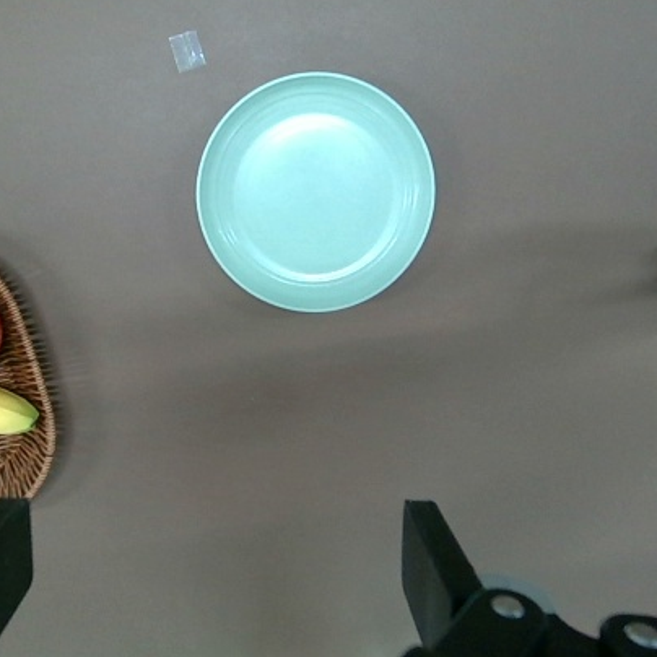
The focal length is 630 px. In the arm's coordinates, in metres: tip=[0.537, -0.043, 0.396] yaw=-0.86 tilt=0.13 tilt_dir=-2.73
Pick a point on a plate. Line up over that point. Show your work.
Plate: at (316, 169)
Spot straight below the gripper: (263, 252)
Offset right in the picture ≈ 0.046 m
Offset up in the picture ≈ 0.069 m
Picture right, in the arm's axes = (cos(yaw), sin(yaw)) = (cos(-0.86), sin(-0.86)) = (0.652, -0.758)
Picture up, in the arm's axes = (-sin(yaw), cos(yaw)) = (0.758, 0.652)
Move = offset right · picture right + offset up · picture up = 0.046 · (0.652, -0.758) + 0.069 · (0.758, 0.652) = (0.082, 0.010) m
Target = tip + move = (0.537, -0.043) + (0.082, 0.010) = (0.619, -0.033) m
Length of the move = √(0.082² + 0.010²) = 0.083 m
Lined up to begin with (within 0.02 m)? 0.083 ≥ 0.02, so no
